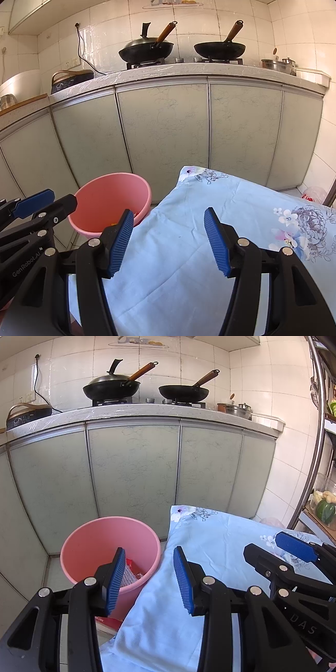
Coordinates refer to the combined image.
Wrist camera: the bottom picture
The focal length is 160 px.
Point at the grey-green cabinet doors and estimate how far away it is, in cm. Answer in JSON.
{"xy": [131, 465], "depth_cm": 66.5}
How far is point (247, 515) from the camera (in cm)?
109.7
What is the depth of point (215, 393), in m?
1.023
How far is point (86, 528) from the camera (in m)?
0.390
